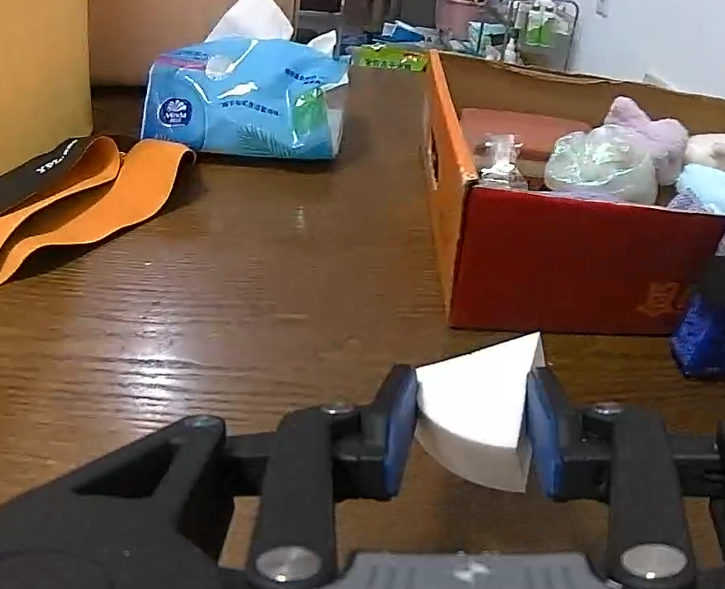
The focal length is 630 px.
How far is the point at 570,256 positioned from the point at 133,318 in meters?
0.190

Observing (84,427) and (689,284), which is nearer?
(84,427)

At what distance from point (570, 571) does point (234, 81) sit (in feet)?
1.223

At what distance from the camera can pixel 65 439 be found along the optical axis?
20.7cm

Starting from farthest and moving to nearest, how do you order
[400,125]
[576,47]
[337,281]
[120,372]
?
1. [576,47]
2. [400,125]
3. [337,281]
4. [120,372]

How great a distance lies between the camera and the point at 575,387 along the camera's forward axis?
0.249 metres

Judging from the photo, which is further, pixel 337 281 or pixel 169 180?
pixel 169 180

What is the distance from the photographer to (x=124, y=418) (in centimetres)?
21.9

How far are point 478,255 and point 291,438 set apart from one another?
0.167 m

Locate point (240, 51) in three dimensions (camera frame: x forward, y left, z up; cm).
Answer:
(38.6, 8.5, 15.6)

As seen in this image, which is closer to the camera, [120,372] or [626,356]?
[120,372]

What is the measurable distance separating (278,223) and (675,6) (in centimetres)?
146.9

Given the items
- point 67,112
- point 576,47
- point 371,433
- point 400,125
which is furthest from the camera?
point 576,47

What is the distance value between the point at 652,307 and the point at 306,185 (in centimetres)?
21.6

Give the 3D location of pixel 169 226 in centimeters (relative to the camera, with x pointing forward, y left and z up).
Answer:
(32.8, 10.6, 3.4)

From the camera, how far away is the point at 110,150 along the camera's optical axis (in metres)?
0.364

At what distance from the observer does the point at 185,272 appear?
0.297 m

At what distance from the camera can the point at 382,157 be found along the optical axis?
1.390 feet

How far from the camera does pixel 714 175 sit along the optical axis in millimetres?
317

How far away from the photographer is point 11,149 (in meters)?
0.349

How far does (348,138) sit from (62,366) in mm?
281

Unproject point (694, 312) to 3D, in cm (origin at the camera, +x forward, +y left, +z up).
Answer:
(24.7, -14.4, -1.1)

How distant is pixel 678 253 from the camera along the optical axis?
0.798 feet
